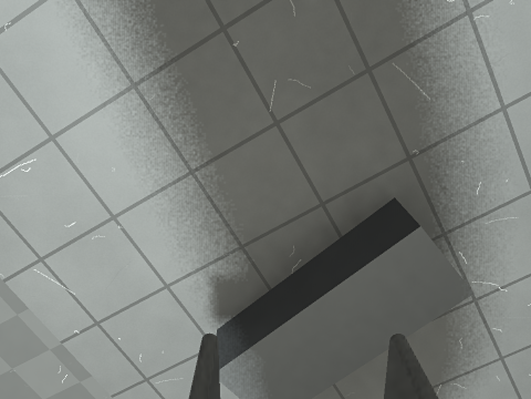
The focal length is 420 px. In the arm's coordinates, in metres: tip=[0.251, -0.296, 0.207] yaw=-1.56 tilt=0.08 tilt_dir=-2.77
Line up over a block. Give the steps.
Block: pixel (339, 309)
Spot straight below the gripper: (275, 203)
Offset right in the picture: about 0.027 m
Offset up in the picture: about -0.039 m
Picture right, in the arm's axes = (cos(yaw), sin(yaw)) = (cos(-1.56), sin(-1.56)) = (0.011, -1.000)
Picture up, in the arm's axes = (-sin(yaw), cos(yaw)) = (1.000, 0.011)
Move = offset right * picture right + offset up * picture up = 0.027 * (0.011, -1.000) + (-0.039) * (1.000, 0.011) = (-0.039, -0.027) m
Goal = tip + move = (0.251, -0.296) + (-0.039, -0.027) = (0.212, -0.323) m
Length of the move = sqrt((-0.039)^2 + (-0.027)^2) = 0.047 m
Lined up before the move (within 0.02 m)? 0.047 >= 0.02, so no
